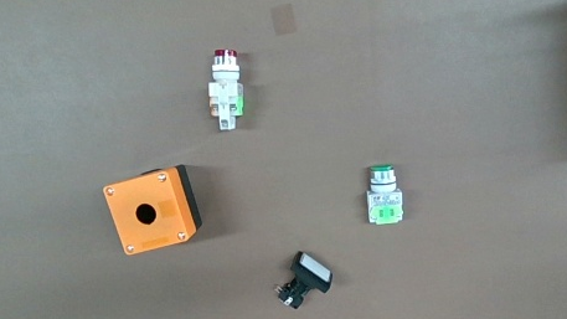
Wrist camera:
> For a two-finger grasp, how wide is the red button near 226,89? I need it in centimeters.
Approximately 3.8 cm.
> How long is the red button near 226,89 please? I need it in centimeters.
8.3 cm end to end.
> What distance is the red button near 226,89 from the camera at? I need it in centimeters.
About 50.3 cm from the camera.
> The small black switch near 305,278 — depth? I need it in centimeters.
I'd estimate 54.9 cm.
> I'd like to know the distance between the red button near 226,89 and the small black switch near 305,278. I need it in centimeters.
My estimate is 22.5 cm.
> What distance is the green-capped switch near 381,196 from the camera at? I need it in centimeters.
Depth: 53.4 cm.
